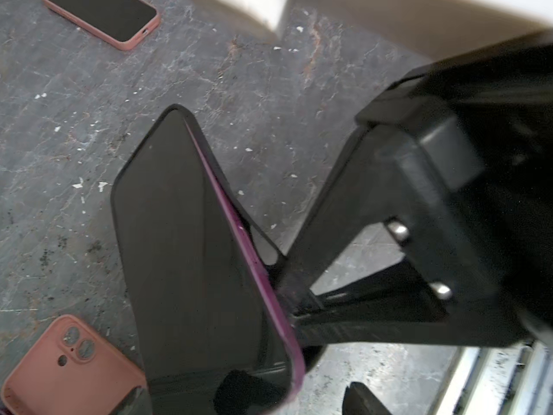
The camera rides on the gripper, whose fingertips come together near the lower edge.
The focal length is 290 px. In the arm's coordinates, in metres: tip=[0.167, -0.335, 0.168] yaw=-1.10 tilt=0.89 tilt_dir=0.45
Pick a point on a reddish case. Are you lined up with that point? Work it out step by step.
Reddish case: at (56, 398)
Where the gripper would land, going straight down: (243, 391)
Gap right in the image ≈ -0.147 m
Gap up in the image ≈ -0.005 m
Image right, in the arm's axes = (cos(yaw), sin(yaw)) = (cos(-1.10), sin(-1.10)) = (0.454, -0.891)
Image up, in the arm's axes = (-sin(yaw), cos(yaw)) = (0.891, 0.454)
Move = gap right × image right + gap up × image up = -0.147 × (0.454, -0.891) + (-0.005) × (0.891, 0.454) = (-0.071, 0.129) m
Target = tip + move = (0.167, -0.335) + (-0.071, 0.129) = (0.096, -0.206) m
Length of the move = √((-0.071)² + 0.129²) = 0.147 m
Lined up (within 0.02 m)? 0.147 ≥ 0.02, so no
